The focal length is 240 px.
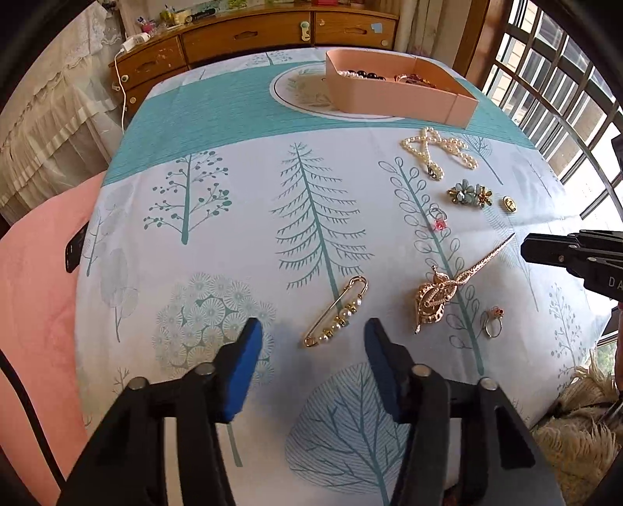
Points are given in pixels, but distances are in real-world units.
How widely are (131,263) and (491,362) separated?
28.6cm

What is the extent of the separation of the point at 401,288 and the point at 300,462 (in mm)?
128

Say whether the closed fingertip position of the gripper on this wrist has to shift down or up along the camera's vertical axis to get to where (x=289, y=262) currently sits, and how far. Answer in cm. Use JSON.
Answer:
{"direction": "up", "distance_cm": 3.6}

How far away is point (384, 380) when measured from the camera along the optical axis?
82 mm

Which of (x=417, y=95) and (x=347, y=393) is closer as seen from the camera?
(x=347, y=393)

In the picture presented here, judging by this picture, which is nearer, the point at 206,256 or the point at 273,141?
the point at 206,256

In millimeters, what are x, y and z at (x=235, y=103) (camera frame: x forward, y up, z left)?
(240, 201, 93)

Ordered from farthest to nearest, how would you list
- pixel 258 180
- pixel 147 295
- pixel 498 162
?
1. pixel 498 162
2. pixel 258 180
3. pixel 147 295

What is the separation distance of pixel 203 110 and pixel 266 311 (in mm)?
269

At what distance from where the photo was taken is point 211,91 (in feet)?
0.858

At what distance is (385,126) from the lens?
21.6 centimetres

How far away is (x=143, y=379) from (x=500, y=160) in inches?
14.89

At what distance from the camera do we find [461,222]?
0.552 ft

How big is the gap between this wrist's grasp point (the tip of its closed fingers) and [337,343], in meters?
0.021

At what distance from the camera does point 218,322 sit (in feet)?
0.458

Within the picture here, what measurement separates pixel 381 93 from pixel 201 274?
0.244 metres

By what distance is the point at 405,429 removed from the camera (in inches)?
4.42

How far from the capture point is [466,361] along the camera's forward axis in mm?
127

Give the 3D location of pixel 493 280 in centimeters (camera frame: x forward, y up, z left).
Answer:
(14.9, -1.3, -14.6)

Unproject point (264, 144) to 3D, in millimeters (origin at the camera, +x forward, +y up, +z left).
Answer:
(202, 112, 42)

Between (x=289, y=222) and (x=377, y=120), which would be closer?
(x=289, y=222)

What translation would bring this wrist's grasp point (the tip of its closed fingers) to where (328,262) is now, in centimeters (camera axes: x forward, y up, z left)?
(2.4, 3.6, -1.2)

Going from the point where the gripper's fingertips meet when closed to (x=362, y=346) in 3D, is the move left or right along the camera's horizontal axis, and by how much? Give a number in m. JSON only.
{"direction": "right", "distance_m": 0.031}

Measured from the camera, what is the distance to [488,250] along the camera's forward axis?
0.158 m

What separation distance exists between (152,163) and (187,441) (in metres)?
0.260

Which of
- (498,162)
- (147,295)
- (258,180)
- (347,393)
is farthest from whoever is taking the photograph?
(498,162)

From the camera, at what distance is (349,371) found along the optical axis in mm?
128
